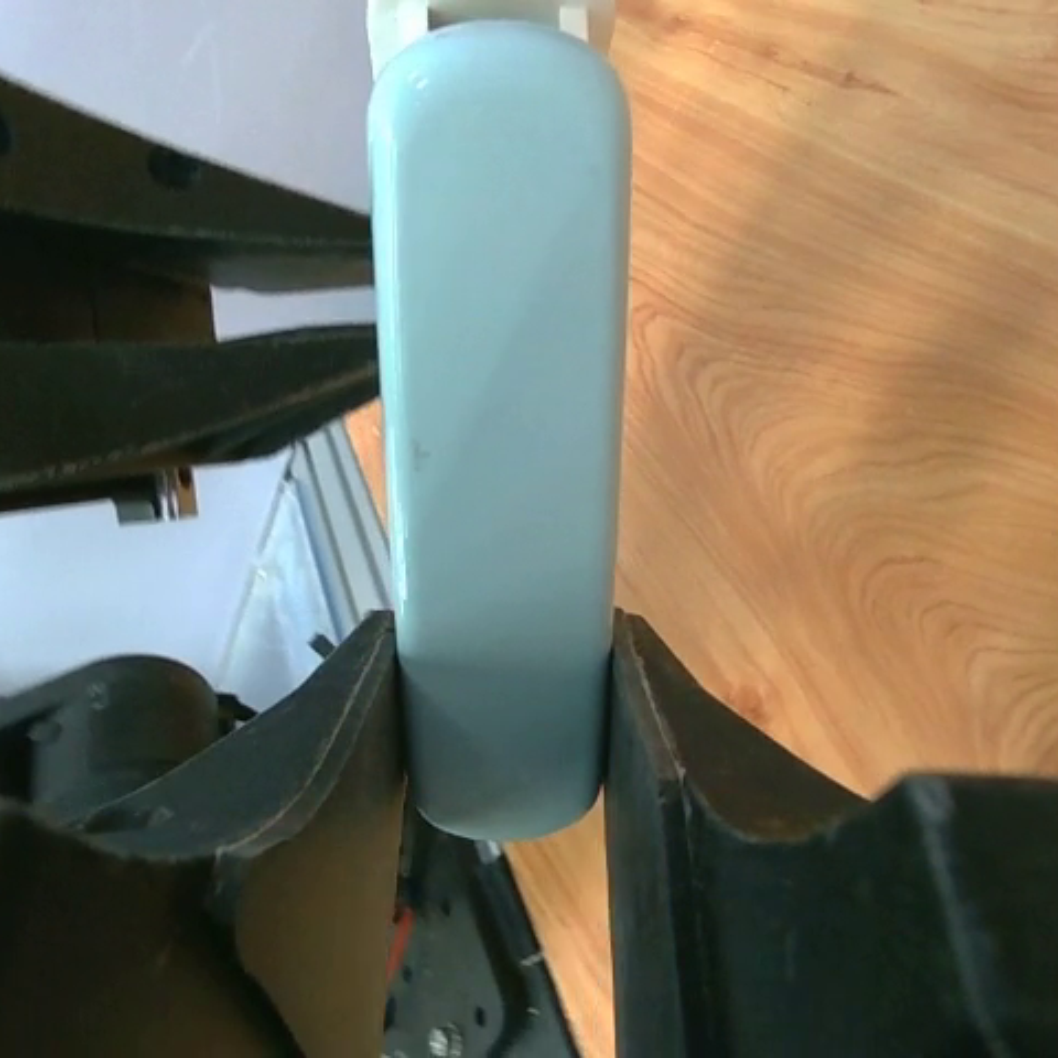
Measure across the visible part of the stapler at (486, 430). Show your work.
Actual size ≈ 2.7 cm
Edge pixels: (386, 430), (620, 430)
Apparent size = 620 − 386 = 234 px
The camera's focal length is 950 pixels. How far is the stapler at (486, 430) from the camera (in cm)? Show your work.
Distance from the camera = focal length × actual size ÷ apparent size = 950 × 2.7 ÷ 234 = 11.0 cm
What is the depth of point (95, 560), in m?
0.622
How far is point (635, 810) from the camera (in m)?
0.094
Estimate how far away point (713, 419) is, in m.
0.260
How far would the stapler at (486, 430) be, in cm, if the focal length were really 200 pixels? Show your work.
Distance from the camera = focal length × actual size ÷ apparent size = 200 × 2.7 ÷ 234 = 2.3 cm
